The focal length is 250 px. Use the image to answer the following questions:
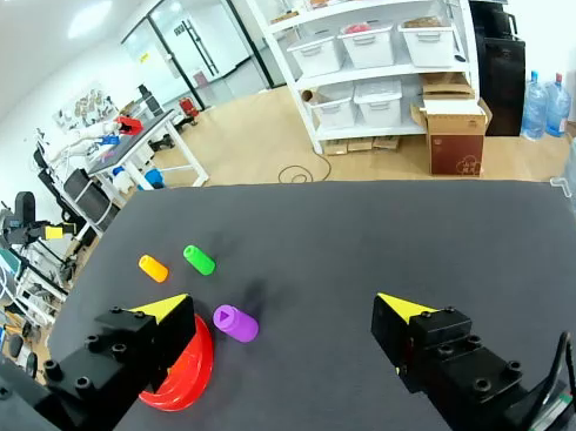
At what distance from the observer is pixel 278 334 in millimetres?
286

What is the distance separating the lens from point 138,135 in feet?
5.424

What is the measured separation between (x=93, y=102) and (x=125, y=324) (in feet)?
15.357

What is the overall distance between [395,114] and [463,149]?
503 millimetres

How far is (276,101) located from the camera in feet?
9.662

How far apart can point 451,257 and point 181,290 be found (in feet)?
1.382

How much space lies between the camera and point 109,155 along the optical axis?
1767mm

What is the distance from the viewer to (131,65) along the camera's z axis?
370.8 cm

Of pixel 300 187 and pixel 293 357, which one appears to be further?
pixel 300 187

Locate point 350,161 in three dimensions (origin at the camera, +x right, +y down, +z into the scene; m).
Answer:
(0.426, -0.367, 1.627)

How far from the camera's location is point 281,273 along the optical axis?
1.136 ft

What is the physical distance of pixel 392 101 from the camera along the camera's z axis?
132.8cm

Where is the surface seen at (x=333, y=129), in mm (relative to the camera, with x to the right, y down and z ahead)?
(316, -602, 1656)

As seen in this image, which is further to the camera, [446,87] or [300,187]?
[446,87]

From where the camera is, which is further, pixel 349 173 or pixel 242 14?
pixel 242 14

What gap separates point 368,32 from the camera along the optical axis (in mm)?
1014

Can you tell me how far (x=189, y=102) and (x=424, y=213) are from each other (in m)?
4.388

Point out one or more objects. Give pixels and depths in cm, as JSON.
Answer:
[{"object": "purple cylinder", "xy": [234, 322], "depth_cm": 26.3}]
